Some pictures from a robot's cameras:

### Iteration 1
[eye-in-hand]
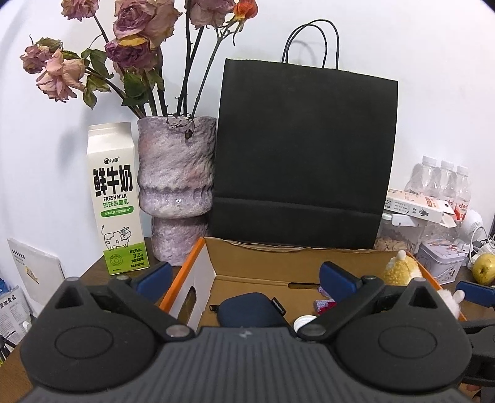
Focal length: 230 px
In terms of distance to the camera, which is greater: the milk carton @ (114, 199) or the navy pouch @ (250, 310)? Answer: the milk carton

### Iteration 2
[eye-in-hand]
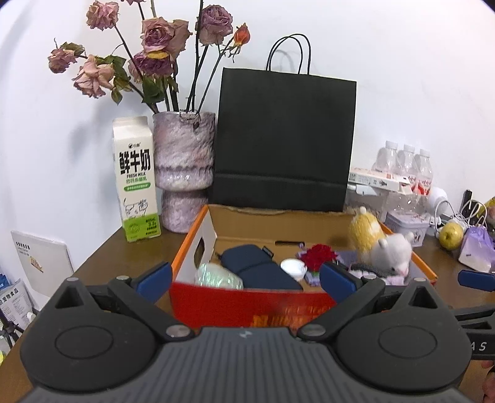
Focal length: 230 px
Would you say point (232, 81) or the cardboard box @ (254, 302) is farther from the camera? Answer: point (232, 81)

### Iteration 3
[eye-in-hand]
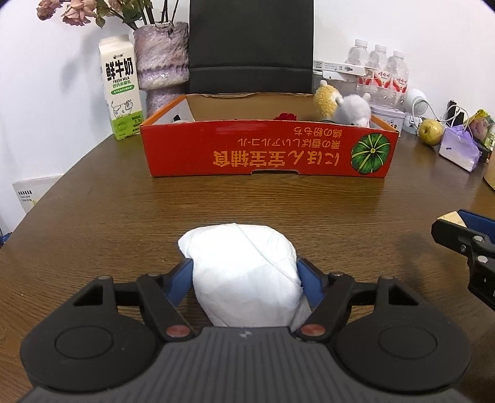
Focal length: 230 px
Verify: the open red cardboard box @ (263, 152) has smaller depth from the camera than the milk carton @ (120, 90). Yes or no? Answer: yes
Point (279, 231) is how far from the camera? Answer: 0.205 metres
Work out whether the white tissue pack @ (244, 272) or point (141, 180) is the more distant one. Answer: point (141, 180)
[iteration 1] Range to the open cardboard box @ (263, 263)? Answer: 0.330 metres
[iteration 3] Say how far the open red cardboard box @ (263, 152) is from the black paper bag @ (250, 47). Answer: 0.281 metres
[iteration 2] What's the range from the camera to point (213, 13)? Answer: 0.257 metres
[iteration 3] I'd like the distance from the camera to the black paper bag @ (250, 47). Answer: 0.381 metres
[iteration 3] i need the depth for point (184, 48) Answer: 0.394 metres
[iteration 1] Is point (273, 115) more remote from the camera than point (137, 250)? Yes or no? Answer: no
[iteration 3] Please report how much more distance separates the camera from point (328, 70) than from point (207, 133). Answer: 0.155 metres
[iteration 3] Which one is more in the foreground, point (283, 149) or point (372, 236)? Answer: point (372, 236)
